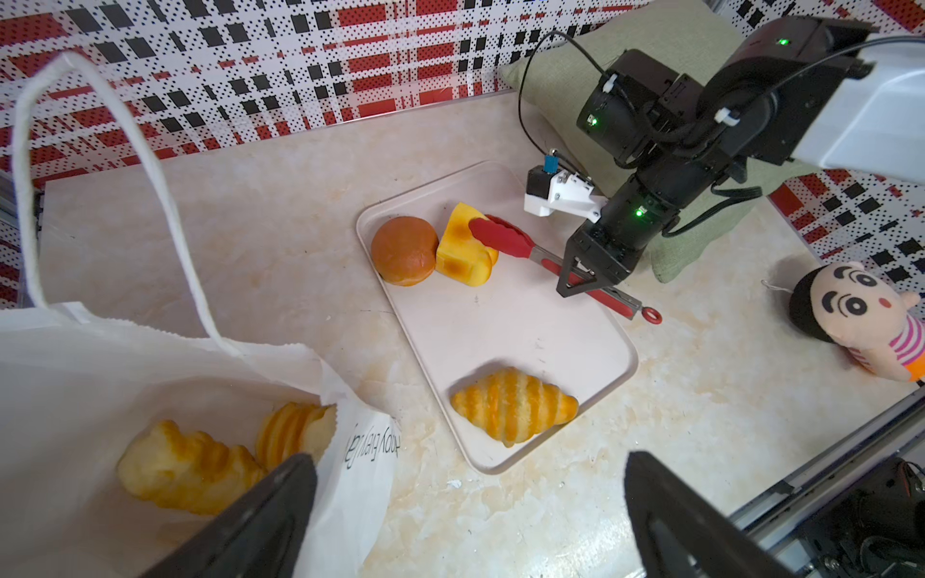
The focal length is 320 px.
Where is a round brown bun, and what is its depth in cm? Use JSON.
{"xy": [406, 242], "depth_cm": 42.9}
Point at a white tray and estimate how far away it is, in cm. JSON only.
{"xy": [473, 330], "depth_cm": 43.9}
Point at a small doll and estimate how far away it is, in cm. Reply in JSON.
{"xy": [846, 308], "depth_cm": 42.4}
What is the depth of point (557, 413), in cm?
37.8
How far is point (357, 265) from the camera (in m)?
0.46
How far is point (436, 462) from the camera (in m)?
0.38
